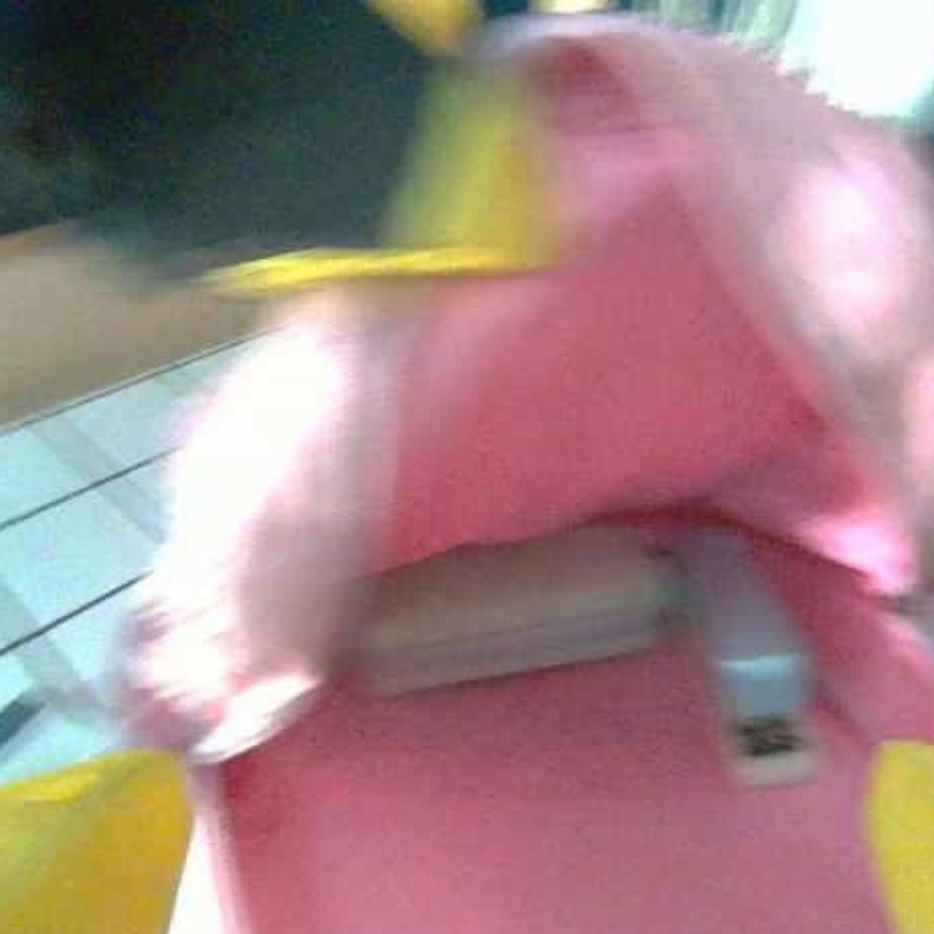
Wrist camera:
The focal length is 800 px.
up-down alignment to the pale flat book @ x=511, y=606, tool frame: Down 11.6 cm.
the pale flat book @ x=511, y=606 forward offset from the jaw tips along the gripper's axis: 20.7 cm.
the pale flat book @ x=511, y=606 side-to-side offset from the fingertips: Left 0.2 cm.
